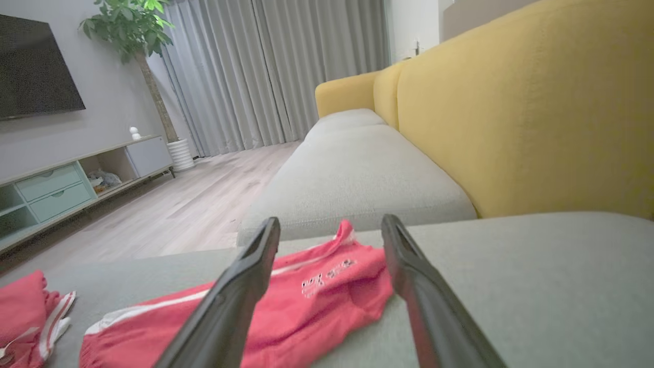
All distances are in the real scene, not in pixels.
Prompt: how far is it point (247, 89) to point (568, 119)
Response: About 3.627 meters

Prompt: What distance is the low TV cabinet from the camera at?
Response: About 1.698 meters

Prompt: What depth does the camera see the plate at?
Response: Not found

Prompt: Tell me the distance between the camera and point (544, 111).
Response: About 0.391 meters

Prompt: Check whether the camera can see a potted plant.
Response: Yes

